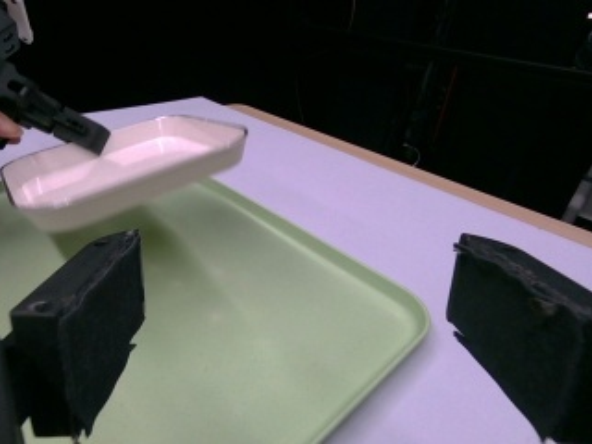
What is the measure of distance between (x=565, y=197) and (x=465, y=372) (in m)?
1.621

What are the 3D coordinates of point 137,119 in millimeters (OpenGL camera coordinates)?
(-252, 164, -618)

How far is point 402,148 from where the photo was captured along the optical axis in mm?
1824

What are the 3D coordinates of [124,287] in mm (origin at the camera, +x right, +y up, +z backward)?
(-35, -13, -79)

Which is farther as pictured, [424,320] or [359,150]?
[359,150]

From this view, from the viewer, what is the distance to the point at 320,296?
0.994ft

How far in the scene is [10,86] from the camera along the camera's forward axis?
27.0cm

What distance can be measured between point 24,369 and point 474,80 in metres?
1.782

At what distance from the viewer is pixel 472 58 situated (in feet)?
3.680

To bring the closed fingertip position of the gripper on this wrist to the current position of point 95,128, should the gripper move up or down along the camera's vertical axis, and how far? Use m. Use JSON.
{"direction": "up", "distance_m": 0.085}

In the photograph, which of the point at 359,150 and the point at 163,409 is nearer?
the point at 163,409

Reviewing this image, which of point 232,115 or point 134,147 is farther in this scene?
point 232,115

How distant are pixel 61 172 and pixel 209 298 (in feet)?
0.540

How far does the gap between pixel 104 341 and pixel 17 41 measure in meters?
0.338

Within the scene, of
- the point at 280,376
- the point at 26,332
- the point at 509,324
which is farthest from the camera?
the point at 280,376

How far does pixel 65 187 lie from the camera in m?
0.304

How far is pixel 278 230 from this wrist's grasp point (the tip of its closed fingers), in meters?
0.258

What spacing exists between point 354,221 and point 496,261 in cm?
33.2

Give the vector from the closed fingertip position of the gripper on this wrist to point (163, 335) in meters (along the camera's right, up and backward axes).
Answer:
(-0.082, -0.066, -0.136)

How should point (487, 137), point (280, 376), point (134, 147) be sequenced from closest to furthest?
point (280, 376) < point (134, 147) < point (487, 137)

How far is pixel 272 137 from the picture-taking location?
0.618 m

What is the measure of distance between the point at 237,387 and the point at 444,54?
3.854 feet

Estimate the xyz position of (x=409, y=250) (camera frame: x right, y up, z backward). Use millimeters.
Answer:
(104, -27, -384)

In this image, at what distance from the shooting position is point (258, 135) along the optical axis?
61.6cm

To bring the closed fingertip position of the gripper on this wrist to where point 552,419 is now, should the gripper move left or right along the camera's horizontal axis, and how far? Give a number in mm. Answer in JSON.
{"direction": "right", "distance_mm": 47}

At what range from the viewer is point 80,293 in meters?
0.064

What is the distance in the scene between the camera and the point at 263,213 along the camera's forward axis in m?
0.382
